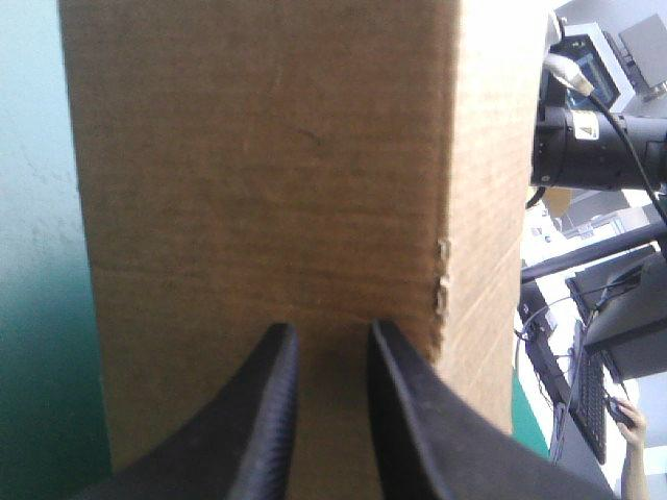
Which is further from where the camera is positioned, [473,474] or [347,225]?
[347,225]

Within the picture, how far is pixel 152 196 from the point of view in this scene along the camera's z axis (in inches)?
5.18

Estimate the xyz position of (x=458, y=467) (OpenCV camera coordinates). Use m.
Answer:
(0.016, 0.030, 0.065)

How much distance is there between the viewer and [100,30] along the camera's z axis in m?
0.128

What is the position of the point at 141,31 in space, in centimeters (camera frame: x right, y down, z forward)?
(-4.5, -4.6, 12.3)

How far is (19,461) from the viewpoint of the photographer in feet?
0.944

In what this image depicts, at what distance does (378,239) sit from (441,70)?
0.037 metres

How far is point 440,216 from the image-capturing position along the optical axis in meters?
0.109

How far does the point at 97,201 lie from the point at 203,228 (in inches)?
1.31

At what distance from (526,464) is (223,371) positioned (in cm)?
8.7

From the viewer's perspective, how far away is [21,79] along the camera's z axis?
1.294 ft

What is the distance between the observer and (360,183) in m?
0.112

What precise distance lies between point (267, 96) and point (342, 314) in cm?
5.3

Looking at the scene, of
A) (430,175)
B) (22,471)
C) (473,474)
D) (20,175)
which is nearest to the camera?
(473,474)

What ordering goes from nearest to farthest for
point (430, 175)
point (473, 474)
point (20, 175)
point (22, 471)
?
point (473, 474) → point (430, 175) → point (22, 471) → point (20, 175)

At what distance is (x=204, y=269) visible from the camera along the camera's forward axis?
0.130m

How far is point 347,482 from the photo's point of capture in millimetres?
129

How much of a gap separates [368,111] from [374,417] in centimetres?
6.4

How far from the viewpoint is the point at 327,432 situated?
12.8 cm

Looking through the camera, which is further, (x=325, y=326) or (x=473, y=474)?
(x=325, y=326)

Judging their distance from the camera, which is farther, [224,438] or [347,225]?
[347,225]

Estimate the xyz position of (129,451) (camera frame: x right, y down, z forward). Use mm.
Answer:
(-59, 67, 153)
